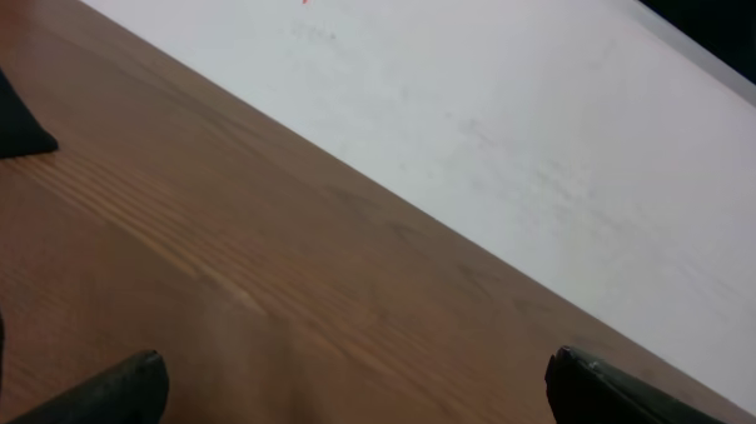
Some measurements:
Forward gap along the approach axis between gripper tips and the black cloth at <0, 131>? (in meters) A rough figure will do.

Around 0.24 meters forward.

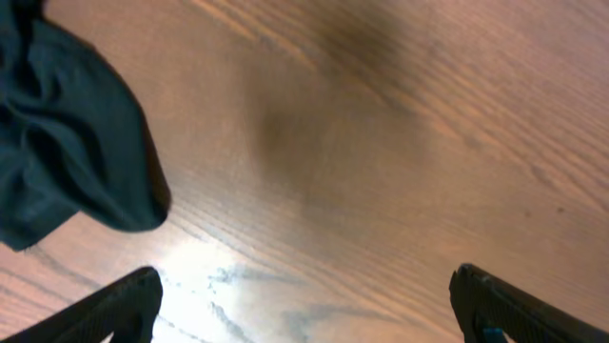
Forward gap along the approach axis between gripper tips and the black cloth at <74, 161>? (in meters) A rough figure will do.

Around 0.15 meters forward.

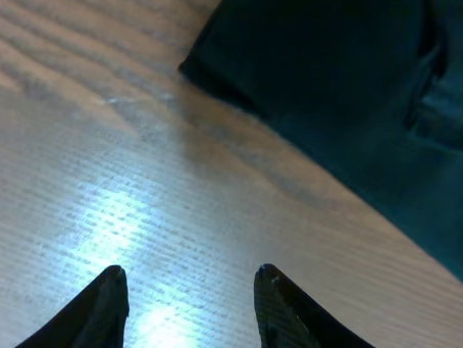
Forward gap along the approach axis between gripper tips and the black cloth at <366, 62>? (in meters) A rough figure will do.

Around 0.09 meters forward.

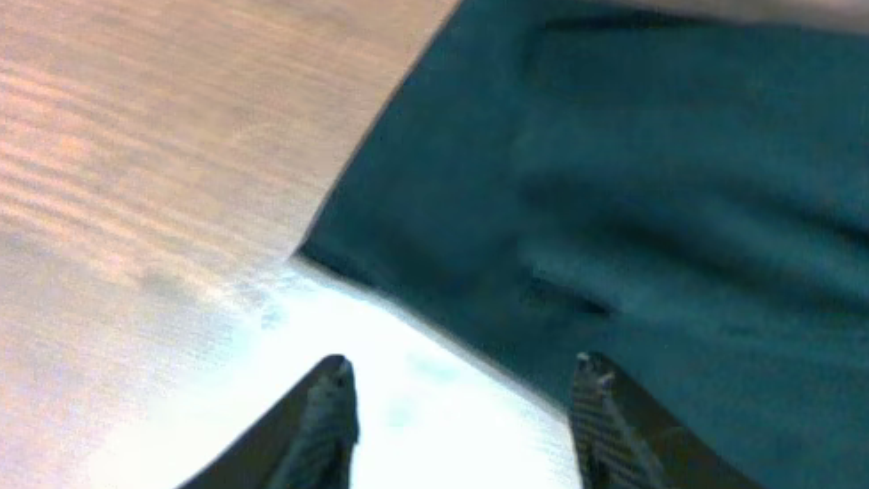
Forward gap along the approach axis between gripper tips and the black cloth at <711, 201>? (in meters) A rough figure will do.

Around 0.17 meters forward.

